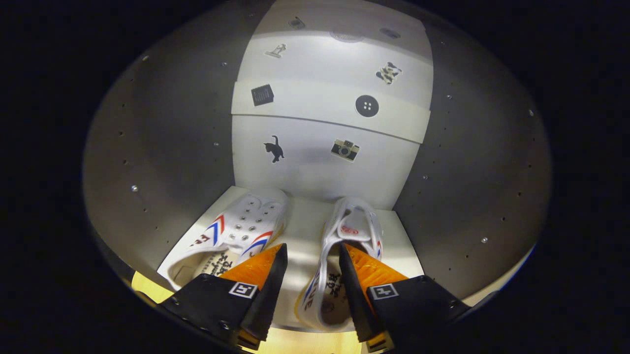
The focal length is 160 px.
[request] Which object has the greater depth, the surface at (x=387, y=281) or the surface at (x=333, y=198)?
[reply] The surface at (x=333, y=198).
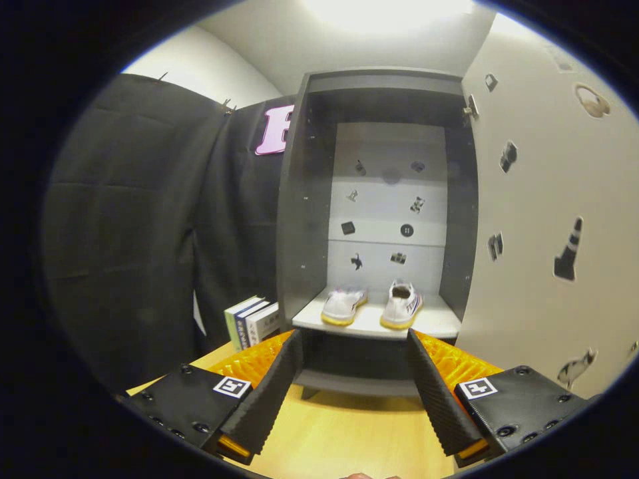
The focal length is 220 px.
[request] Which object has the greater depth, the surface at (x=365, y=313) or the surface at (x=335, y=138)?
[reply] The surface at (x=335, y=138).
